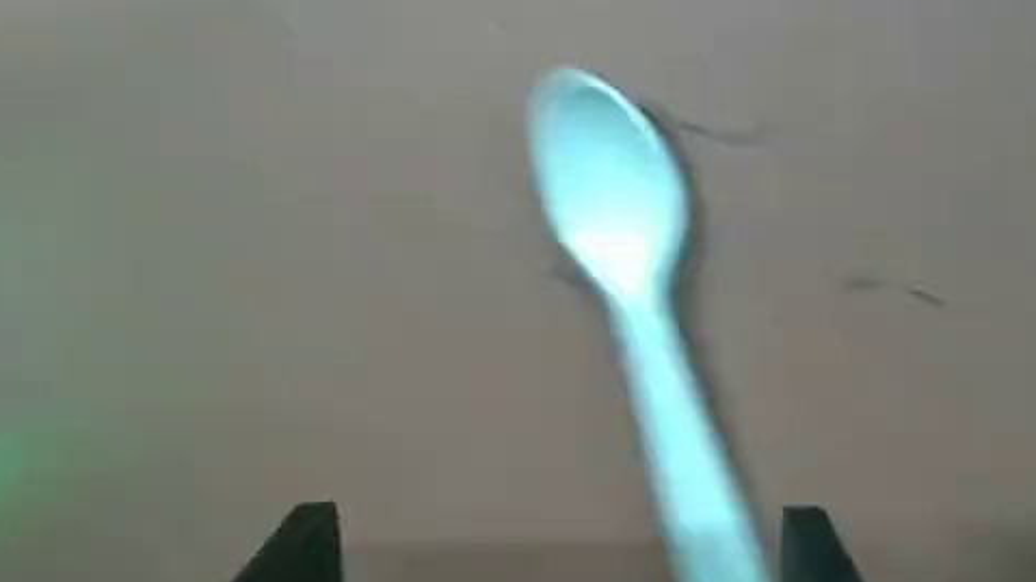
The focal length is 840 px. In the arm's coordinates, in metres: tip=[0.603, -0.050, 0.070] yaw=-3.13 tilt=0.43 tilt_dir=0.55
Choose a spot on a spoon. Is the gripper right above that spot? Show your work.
Spoon: pixel (645, 323)
Spot straight below the gripper: (676, 359)
Gap right in the picture ≈ -0.008 m
Gap up in the picture ≈ 0.009 m
Picture right, in the arm's axes = (cos(yaw), sin(yaw)) = (cos(-3.13), sin(-3.13)) = (-1.000, -0.012)
Picture up, in the arm's axes = (-sin(yaw), cos(yaw)) = (0.012, -1.000)
Move = gap right × picture right + gap up × picture up = -0.008 × (-1.000, -0.012) + 0.009 × (0.012, -1.000) = (0.008, -0.009) m
Goal = tip + move = (0.603, -0.050) + (0.008, -0.009) = (0.611, -0.059) m
Length of the move = √(0.008² + (-0.009)²) = 0.012 m
Lined up (within 0.02 m)? 0.012 < 0.02, so yes
